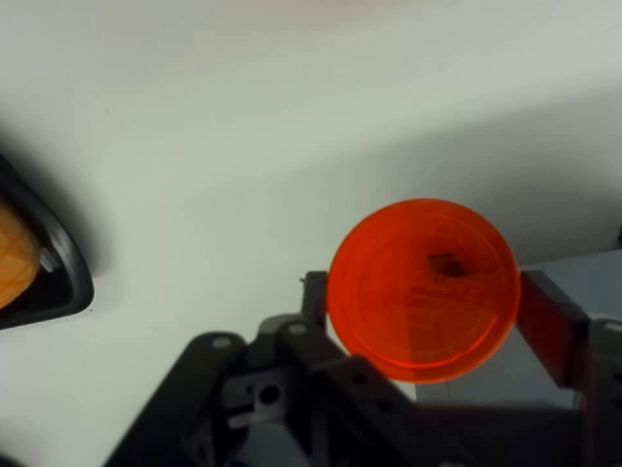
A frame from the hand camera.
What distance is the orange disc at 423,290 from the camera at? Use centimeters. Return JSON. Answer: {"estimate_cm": 16.3}
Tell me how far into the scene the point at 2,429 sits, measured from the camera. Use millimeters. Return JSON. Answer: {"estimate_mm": 532}
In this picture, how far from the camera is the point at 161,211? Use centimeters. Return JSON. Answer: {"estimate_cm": 34.8}
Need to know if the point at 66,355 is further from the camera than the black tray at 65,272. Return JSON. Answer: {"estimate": true}
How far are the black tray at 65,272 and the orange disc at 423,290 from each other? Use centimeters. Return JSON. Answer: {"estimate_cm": 28.8}
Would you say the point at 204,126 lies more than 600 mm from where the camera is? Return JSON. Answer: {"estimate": false}
